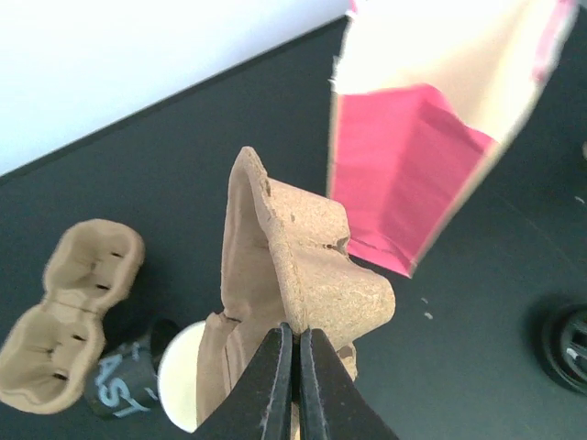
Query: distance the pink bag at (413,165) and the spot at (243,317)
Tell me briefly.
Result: I'd say 17.8 centimetres.
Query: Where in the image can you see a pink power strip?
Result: I'd need a view that shows the pink power strip, and this one doesn't.
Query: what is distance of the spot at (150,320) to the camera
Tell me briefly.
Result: Depth: 44.5 centimetres.
